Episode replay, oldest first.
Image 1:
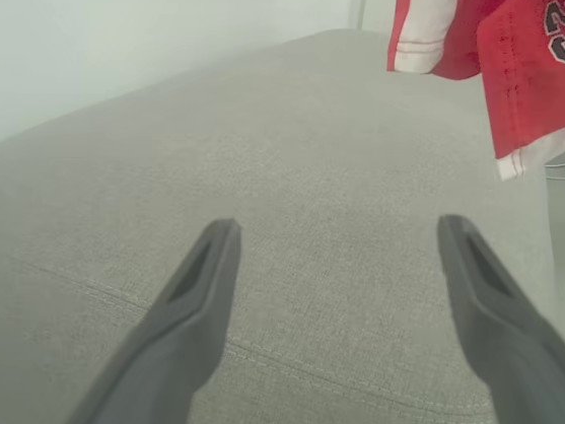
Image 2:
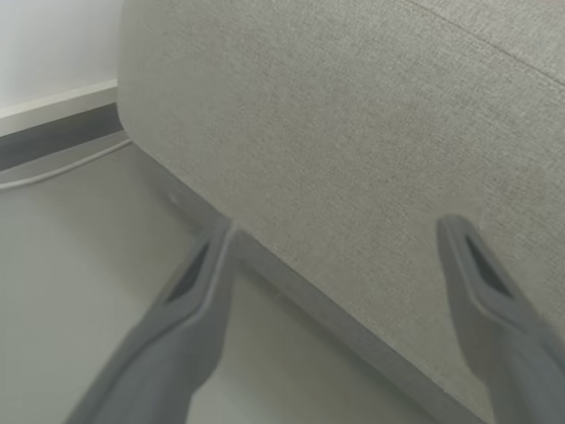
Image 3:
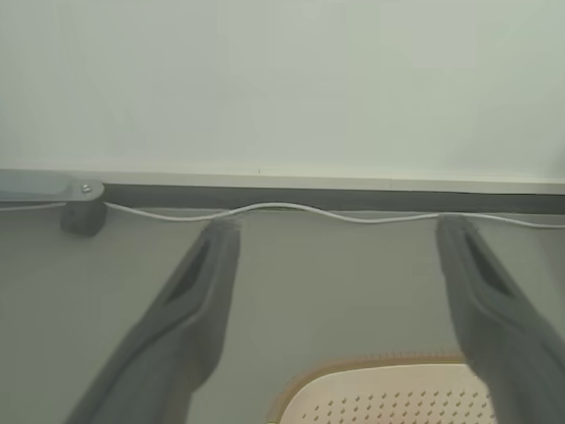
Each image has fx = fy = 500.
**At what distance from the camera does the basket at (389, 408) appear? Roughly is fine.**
19 inches

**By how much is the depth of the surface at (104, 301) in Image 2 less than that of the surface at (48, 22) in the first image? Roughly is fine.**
6 inches

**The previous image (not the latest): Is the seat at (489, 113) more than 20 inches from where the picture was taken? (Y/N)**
N

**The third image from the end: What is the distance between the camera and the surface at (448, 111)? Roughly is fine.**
26 inches

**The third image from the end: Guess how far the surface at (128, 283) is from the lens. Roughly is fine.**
14 inches

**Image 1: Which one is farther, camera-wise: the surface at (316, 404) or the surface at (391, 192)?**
the surface at (391, 192)

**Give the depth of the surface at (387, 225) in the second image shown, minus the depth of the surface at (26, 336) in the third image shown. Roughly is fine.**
-13 inches

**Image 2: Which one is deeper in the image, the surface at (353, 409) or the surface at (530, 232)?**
the surface at (353, 409)

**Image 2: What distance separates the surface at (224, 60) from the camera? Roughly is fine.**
14 inches

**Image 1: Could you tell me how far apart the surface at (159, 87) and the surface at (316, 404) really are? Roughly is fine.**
19 inches

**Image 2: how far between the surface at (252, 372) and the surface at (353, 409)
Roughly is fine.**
4 inches

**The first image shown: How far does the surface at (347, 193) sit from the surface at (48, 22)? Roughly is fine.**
19 inches

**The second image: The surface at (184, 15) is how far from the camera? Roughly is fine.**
15 inches

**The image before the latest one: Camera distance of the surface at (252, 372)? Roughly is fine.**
19 inches

